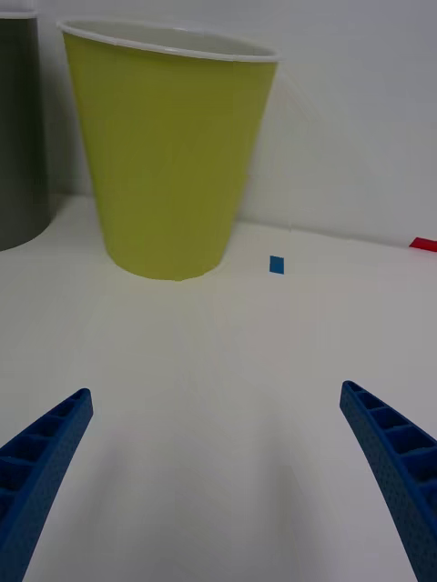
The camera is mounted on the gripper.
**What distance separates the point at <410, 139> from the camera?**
46.5 cm

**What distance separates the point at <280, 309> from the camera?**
40.8 cm

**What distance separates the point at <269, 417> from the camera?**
29.8 cm

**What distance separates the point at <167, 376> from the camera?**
31.7 cm

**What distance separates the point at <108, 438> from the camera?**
26.6 cm

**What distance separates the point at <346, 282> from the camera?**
46.7 cm

